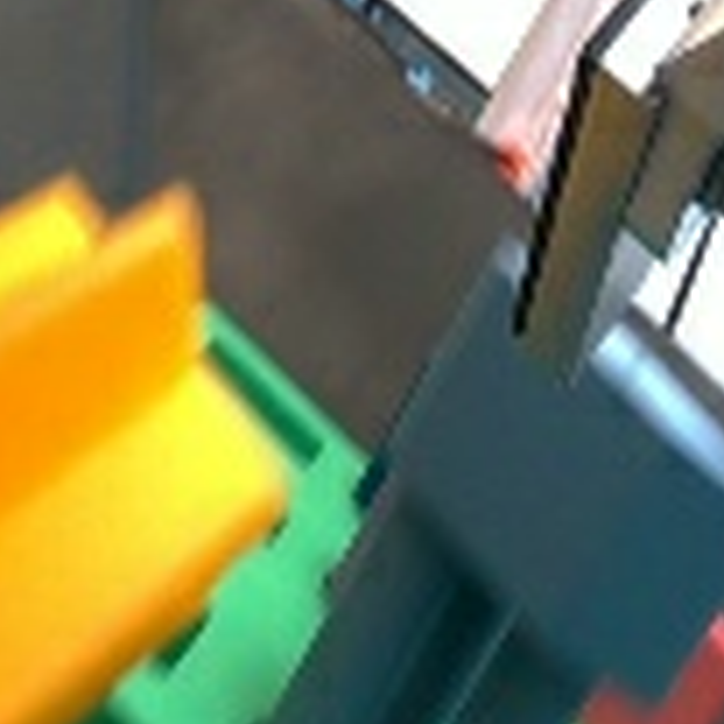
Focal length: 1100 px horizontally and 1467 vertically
Depth of the spot at (10, 474) from the viewer?
A. 8 cm
B. 13 cm
C. 21 cm
-> B. 13 cm
If I drew a straight line from the spot at (207, 73) to the spot at (720, 411), how long would it be?
A. 30 cm
B. 17 cm
C. 10 cm
-> A. 30 cm
camera distance: the spot at (207, 73) less than the spot at (720, 411)?
A. Yes
B. No
-> B. No
Please compute the straight-line distance between the spot at (509, 305) and the spot at (10, 474).
A. 7 cm
B. 18 cm
C. 12 cm
D. 29 cm
-> C. 12 cm
What depth does the camera see the spot at (432, 291) at?
A. 91 cm
B. 56 cm
-> B. 56 cm
Compute the depth of the spot at (509, 305) in camera coordinates.
A. 92 cm
B. 22 cm
C. 57 cm
D. 35 cm
-> B. 22 cm
How far is the spot at (158, 404) from where the picture was taken?
A. 9 cm
B. 15 cm
-> B. 15 cm
